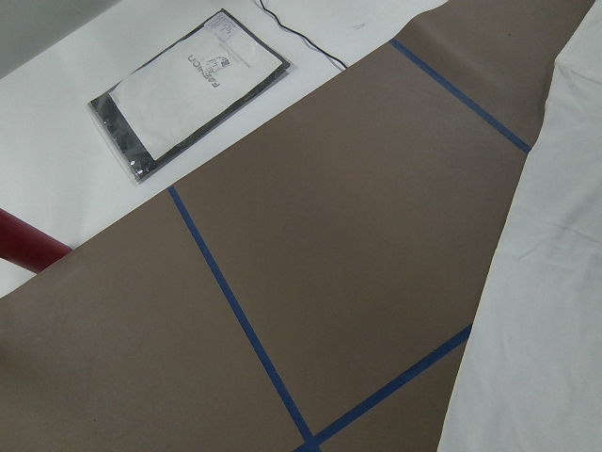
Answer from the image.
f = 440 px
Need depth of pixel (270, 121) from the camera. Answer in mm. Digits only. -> 652
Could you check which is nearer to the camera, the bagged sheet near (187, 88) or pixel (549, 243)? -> pixel (549, 243)
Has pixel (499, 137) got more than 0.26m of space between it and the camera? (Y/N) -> Y
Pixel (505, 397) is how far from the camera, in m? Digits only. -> 0.425
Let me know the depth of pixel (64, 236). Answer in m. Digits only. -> 0.793
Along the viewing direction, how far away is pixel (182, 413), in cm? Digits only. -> 49.4
